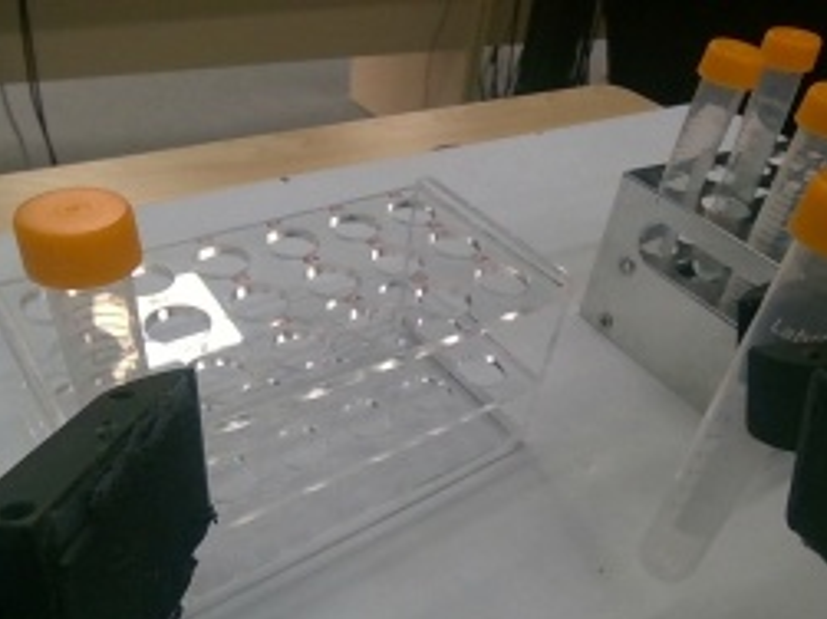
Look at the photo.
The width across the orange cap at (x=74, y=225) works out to 2.0 centimetres.
